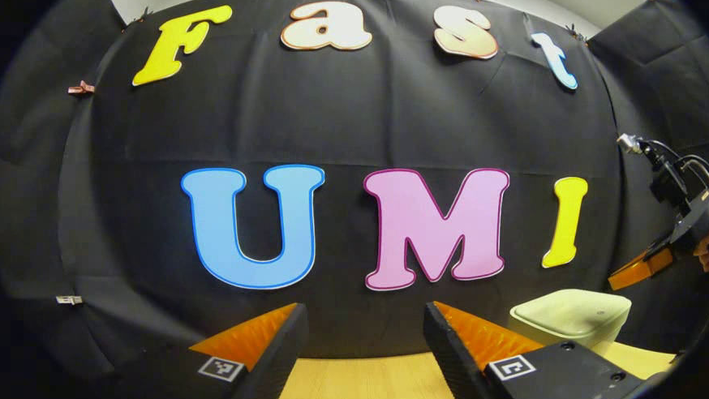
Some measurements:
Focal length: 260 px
Distance of the surface at column 475, row 6 relative to the surface at column 444, row 43 in inches? No need to be exact. Use a full sentence.
The surface at column 444, row 43 and the surface at column 475, row 6 sit about 11 in from each other.
how far away is the surface at column 335, row 220 from the camera in this shot
Give it in inches. No need to be exact. Use a full sentence.
The scene depth at the surface at column 335, row 220 is 22 in.
Tell me if the surface at column 256, row 246 is beyond 50 in from the camera. True or false?
false
Along the viewing direction, how far away is the surface at column 427, row 106 in inches? No need to be exact. Use a full sentence.
Seen from the camera, the surface at column 427, row 106 lies at a depth of 22 in.
